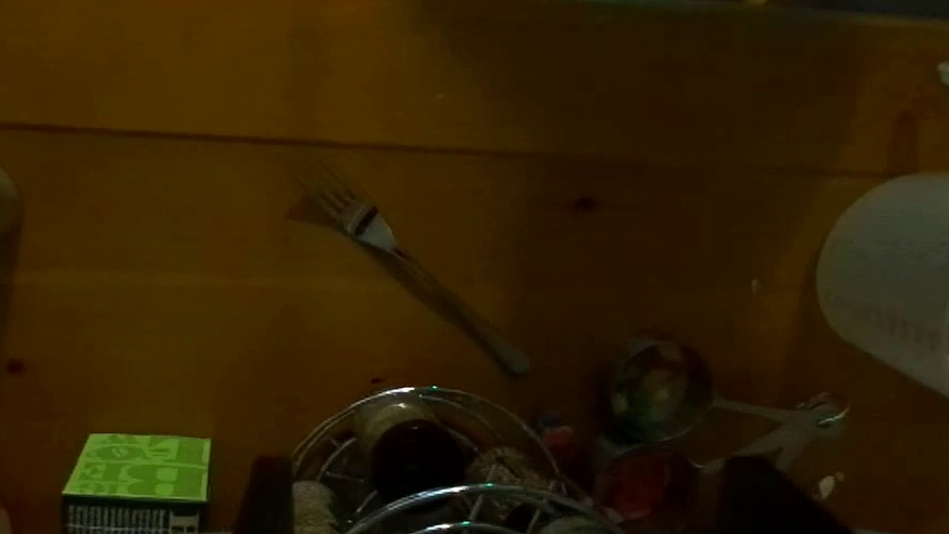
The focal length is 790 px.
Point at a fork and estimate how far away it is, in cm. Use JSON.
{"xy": [345, 204], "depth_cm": 43.2}
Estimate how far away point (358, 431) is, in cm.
42.6
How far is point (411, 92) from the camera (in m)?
0.419
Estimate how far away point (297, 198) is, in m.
0.430
